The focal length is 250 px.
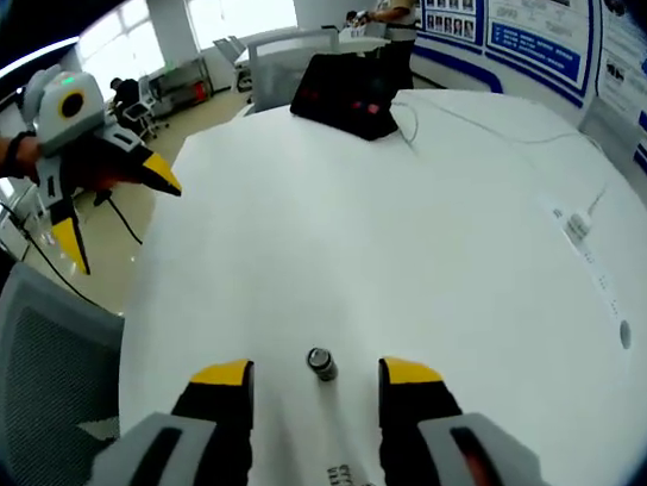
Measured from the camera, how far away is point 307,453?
0.135 m

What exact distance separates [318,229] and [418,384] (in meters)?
0.203

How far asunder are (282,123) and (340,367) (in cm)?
44.7

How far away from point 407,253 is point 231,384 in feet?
0.652

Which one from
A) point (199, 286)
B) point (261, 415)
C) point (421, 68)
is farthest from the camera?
point (421, 68)

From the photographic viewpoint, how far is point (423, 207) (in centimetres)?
27.2

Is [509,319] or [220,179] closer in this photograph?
[509,319]

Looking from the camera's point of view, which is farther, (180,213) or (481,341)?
(180,213)

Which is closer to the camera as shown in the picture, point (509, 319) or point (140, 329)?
point (509, 319)

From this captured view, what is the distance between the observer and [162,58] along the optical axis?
2567mm

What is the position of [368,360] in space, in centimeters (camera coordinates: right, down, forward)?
(3.5, 9.1, 17.8)

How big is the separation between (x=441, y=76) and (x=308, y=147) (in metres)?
3.153

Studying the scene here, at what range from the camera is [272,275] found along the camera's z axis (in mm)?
237

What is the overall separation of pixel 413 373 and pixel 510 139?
0.505 m

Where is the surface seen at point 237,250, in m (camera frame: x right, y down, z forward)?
(-0.094, 0.008, 0.262)

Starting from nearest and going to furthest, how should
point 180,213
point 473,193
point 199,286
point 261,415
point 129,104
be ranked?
point 261,415 < point 199,286 < point 473,193 < point 180,213 < point 129,104

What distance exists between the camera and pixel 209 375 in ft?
0.282

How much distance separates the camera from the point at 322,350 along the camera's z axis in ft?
0.437

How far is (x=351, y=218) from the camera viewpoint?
27.2cm

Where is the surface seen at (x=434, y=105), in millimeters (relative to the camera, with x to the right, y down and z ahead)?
(253, -310, 464)

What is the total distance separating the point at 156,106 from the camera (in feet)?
9.932

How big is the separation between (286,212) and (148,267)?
194 millimetres

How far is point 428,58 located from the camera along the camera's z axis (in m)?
2.424
